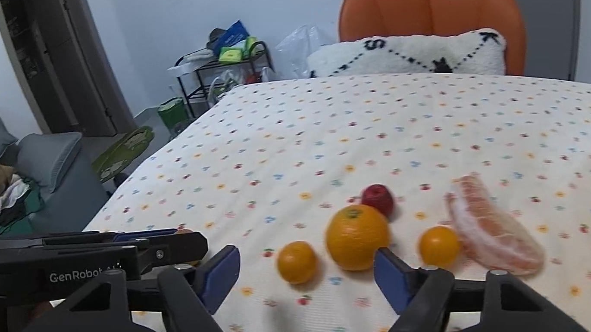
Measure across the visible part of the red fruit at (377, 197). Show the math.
Actual span ≈ 2.4 cm
Edge pixels: (363, 190), (394, 205)
Apparent span = sqrt((394 - 363)^2 + (205 - 190)^2) = 34 px
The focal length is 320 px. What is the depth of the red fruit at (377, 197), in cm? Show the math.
Depth = focal length * actual span / apparent span = 320 * 2.4 / 34 = 22.6 cm
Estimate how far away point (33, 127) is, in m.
1.678
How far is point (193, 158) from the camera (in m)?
0.348
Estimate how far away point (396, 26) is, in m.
0.750
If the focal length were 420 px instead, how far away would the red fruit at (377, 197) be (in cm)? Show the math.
Depth = focal length * actual span / apparent span = 420 * 2.4 / 34 = 29.6 cm
